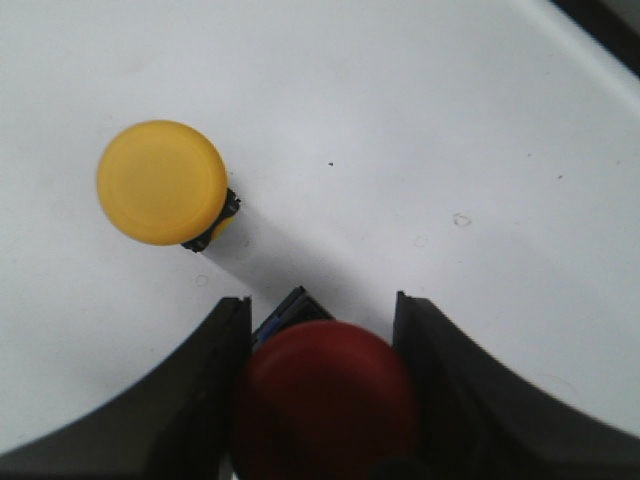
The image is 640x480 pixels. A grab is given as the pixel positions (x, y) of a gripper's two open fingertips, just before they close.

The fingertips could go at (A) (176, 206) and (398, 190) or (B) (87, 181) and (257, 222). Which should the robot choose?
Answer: B

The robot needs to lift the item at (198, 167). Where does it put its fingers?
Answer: [[122, 261], [229, 127]]

